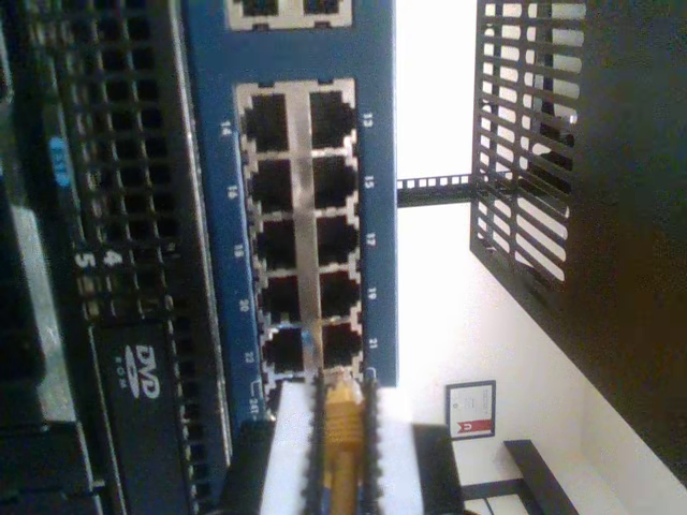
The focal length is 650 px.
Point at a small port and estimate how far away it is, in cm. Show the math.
Location: (337, 238)
Edge pixels: (336, 217), (338, 262)
Size in the image = √((338 - 336)² + (262 - 217)²) = 45 px
Actual size ≈ 1.1 cm
Distance = focal length · actual size / size in the image = 650 · 1.1 / 45 = 15.9 cm
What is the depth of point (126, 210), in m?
0.135
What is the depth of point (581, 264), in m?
0.407
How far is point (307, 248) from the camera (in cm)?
15.6
